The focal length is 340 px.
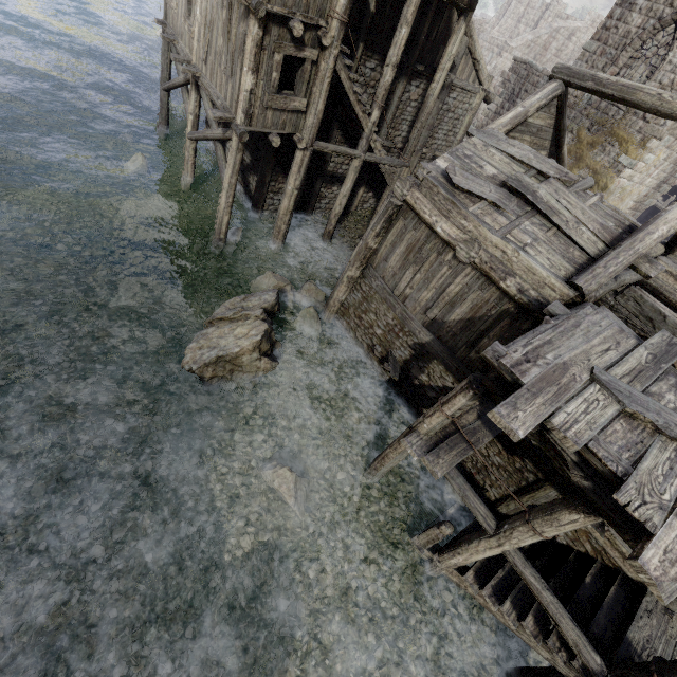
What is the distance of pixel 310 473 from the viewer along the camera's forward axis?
847 centimetres

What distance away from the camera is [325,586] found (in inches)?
276

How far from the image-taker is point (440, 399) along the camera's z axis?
21.5 ft

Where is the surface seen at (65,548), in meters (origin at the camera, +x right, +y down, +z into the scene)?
(-4.99, 3.83, 6.18)

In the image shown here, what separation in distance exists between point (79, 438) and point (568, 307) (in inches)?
415

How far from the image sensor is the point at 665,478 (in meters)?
4.23

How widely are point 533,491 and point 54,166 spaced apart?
19547 mm

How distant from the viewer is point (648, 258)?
665 cm

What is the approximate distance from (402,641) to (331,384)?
607 centimetres

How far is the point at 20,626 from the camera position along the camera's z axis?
17.6 feet

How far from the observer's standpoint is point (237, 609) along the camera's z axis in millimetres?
6367

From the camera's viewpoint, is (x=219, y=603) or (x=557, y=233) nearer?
(x=219, y=603)

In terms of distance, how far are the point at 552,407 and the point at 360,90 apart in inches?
436

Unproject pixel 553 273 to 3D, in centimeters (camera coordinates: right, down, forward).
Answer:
(421, -127, 662)

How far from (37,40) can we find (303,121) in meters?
22.0

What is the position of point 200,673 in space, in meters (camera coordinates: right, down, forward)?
(-2.31, 5.60, 5.66)

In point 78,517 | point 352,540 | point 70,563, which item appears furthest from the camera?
point 352,540

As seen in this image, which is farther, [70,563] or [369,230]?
[369,230]

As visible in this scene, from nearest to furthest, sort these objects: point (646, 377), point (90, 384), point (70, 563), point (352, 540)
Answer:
point (646, 377), point (70, 563), point (352, 540), point (90, 384)

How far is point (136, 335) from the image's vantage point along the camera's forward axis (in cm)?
958

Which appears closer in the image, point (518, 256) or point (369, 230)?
point (518, 256)

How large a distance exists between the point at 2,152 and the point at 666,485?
68.7 feet

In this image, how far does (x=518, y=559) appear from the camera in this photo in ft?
19.4
